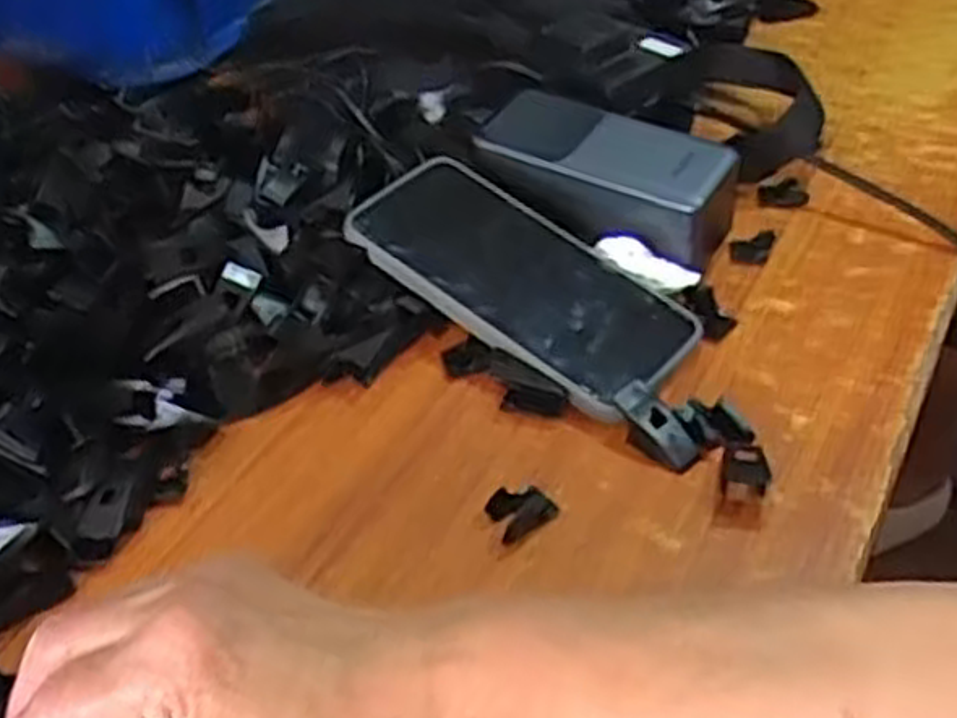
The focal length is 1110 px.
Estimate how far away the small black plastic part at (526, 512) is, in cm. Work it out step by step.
Edge pixels: (500, 541), (556, 502)
True span across the view ≈ 2.7 cm
Span in the image = √((556 − 500)² + (541 − 502)²) = 68 px
Depth = focal length × true span ÷ span in the image = 1110 × 2.7 ÷ 68 = 44.1 cm
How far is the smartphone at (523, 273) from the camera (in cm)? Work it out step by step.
Edge pixels: (378, 190), (665, 381)
True span across the view ≈ 16.1 cm
Span in the image = √((665 − 378)² + (381 − 190)²) = 345 px
Depth = focal length × true span ÷ span in the image = 1110 × 16.1 ÷ 345 = 51.8 cm
